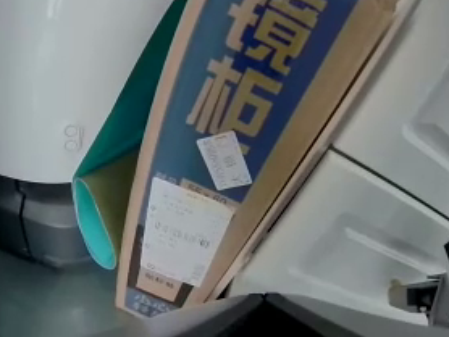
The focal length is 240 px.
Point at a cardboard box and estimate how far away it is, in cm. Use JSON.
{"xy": [286, 16], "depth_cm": 17.1}
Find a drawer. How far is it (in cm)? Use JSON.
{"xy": [351, 234], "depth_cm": 30.1}
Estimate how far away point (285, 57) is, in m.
0.188
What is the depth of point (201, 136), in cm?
23.1
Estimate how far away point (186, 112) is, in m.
0.219
